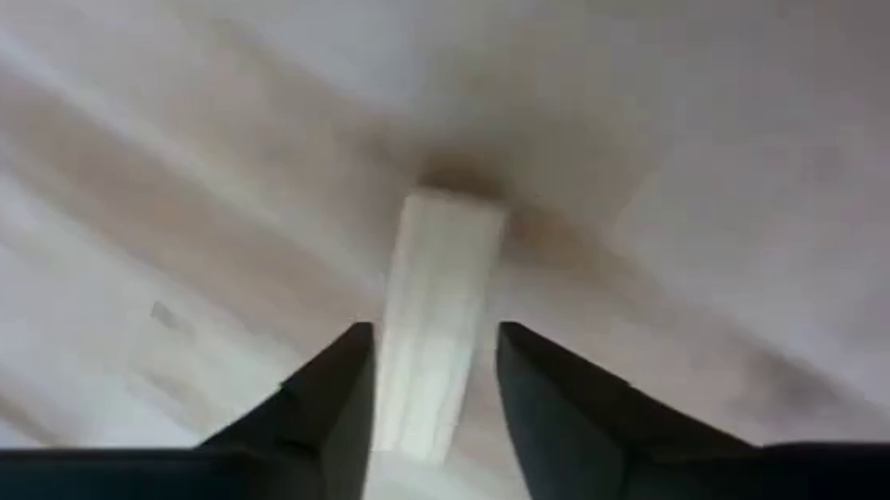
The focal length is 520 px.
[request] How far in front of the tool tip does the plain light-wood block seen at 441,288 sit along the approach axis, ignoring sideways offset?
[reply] 22 mm
